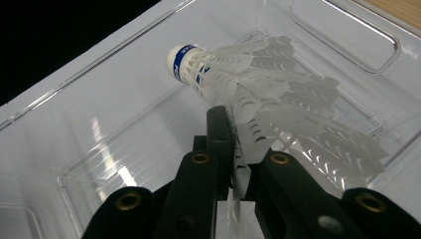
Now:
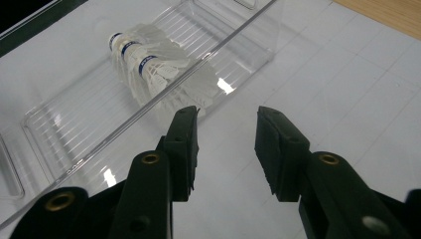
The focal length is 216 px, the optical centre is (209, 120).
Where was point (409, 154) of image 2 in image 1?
out of view
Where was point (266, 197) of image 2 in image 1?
out of view
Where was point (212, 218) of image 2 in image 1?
out of view
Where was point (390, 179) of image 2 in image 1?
out of view
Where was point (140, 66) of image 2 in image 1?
moved
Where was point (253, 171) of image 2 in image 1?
out of view
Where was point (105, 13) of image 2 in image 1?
[155, 41]
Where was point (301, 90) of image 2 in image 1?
out of view
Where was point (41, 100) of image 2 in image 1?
[80, 152]
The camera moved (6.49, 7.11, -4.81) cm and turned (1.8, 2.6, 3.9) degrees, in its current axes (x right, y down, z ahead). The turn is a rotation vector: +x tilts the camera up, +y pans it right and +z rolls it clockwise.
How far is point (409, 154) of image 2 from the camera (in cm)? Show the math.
In image 1: out of view, so can't triangulate
Depth ≈ 17.0 cm
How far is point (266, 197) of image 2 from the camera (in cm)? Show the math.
In image 1: out of view, so can't triangulate
Depth ≈ 17.3 cm
